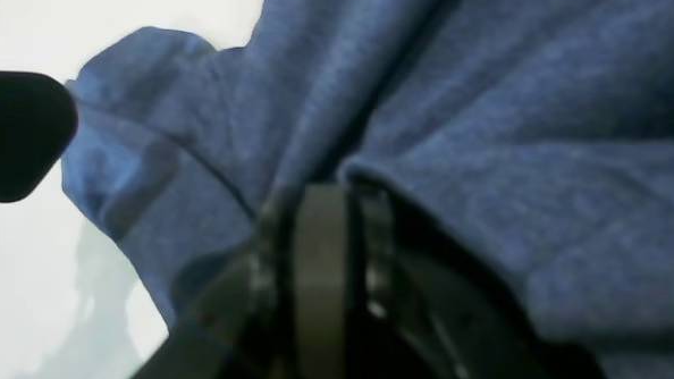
**From where this photo was taken, how far away is the spot at pixel <201, 10>? Tell me briefly.**
The camera is 25.3 centimeters from the spot at pixel <201, 10>.

**Can you tell me which is farther away, the spot at pixel <209, 32> or the spot at pixel <443, 346>? Tell me briefly.**
Probably the spot at pixel <209, 32>.

**Measure the spot at pixel <201, 10> to the spot at pixel <443, 346>, straight line. Tell me briefly.**
roughly 20.6 centimeters

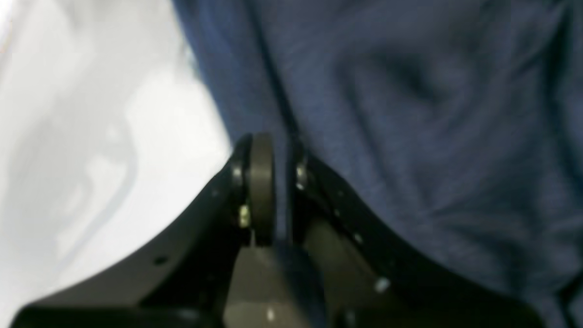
**From where this photo was taken, how far away is the spot at pixel <184, 89>? Tell me briefly.**
The camera is 16.3 centimeters from the spot at pixel <184, 89>.

**Can you tell me which is farther away, the spot at pixel <185, 164> or the spot at pixel <30, 23>? Tell me briefly.**
Probably the spot at pixel <30, 23>.

**Measure the spot at pixel <50, 142> to the spot at pixel <190, 158>, straight line. Tell me briefly.**
roughly 11.0 centimeters

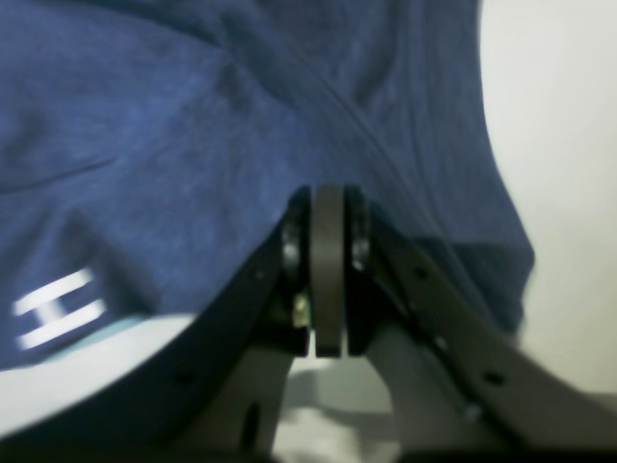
**From where this photo was taken, how far away is the spot at pixel <495, 189>? Tell me briefly.**
The camera is 14.5 centimeters from the spot at pixel <495, 189>.

**Can you tell me which is farther away, the spot at pixel <354, 244> or the spot at pixel <248, 235>? Tell me briefly.**
Probably the spot at pixel <248, 235>.

**Measure the spot at pixel <335, 418> to the spot at pixel <571, 433>, straight line. Tell me briefly.**
roughly 14.4 centimeters

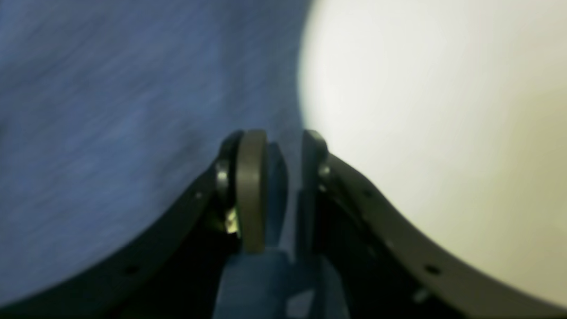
**From where this photo was taken, how far away is the spot at pixel <136, 112>? Tell me briefly.**
The camera is 13.0 centimeters from the spot at pixel <136, 112>.

**Can you tell me which is farther away, the spot at pixel <3, 74> or the spot at pixel <444, 285>? Tell me briefly.**
Probably the spot at pixel <3, 74>.

**Measure the spot at pixel <3, 74> to the spot at pixel <414, 29>, straight line. Tell me briefly.**
roughly 18.1 centimeters

